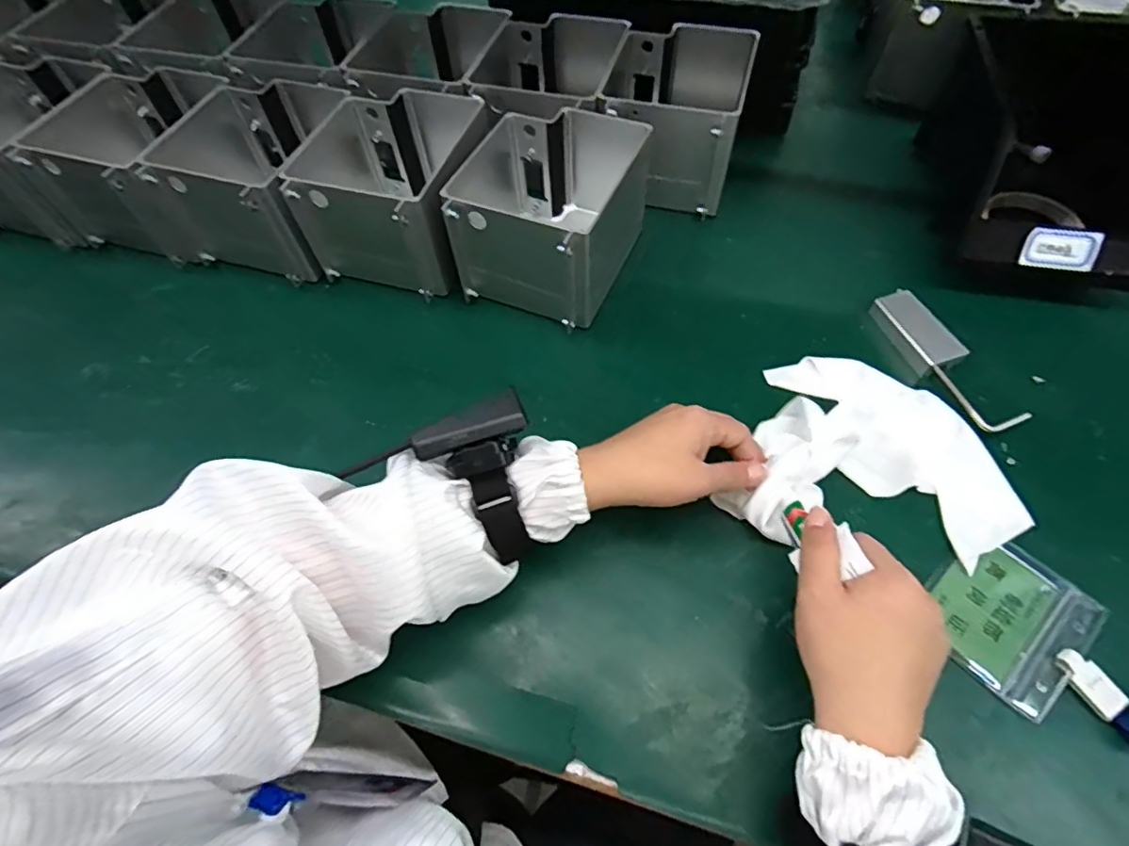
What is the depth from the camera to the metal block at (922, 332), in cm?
47.5
